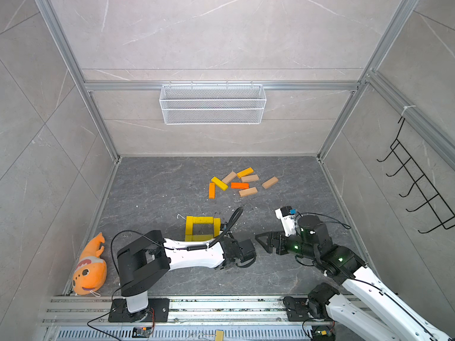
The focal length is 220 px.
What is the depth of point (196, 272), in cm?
83.5
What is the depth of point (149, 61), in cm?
87.2
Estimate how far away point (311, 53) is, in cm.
85.0
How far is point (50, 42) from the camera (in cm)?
76.9
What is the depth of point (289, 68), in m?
0.895
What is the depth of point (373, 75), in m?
0.861
